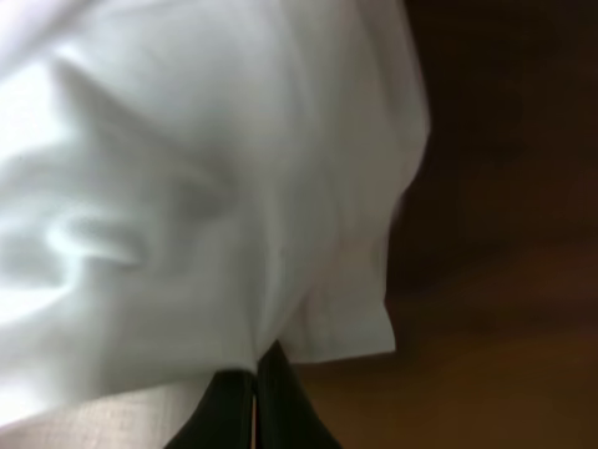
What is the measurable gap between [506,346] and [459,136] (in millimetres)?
65

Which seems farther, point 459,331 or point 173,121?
point 459,331

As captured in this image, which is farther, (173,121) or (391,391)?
(391,391)

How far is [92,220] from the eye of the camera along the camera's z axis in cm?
9.5

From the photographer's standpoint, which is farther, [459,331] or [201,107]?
[459,331]

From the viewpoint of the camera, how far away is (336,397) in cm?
11.9

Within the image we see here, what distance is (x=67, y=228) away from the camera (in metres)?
0.094

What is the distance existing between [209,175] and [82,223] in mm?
34

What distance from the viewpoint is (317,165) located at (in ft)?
0.336

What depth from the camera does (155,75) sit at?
0.309 ft

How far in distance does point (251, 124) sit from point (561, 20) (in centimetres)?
9.0

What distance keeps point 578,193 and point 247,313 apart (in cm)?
10.2

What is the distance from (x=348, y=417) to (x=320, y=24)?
4.25 inches

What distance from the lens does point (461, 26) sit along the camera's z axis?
111 mm

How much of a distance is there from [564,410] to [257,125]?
0.130 meters

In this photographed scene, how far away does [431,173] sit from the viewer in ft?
0.378

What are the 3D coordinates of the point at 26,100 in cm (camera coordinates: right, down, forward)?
(-6.5, -3.0, 8.9)

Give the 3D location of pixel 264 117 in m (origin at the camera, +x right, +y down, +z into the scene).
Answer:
(-0.009, -0.026, 0.099)

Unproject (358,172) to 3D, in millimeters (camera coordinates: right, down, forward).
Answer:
(15, -13, 106)

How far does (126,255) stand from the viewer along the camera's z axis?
0.320ft

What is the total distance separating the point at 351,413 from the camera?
0.121 m
